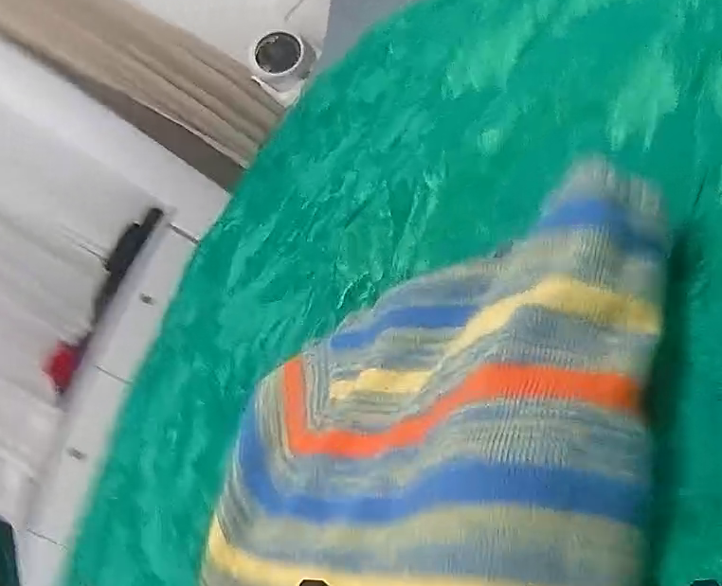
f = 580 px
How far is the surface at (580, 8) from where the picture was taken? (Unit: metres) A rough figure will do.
Somewhere near 0.33m.

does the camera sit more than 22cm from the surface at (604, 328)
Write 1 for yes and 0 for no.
0

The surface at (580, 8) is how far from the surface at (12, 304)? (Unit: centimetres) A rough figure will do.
Roughly 258cm.

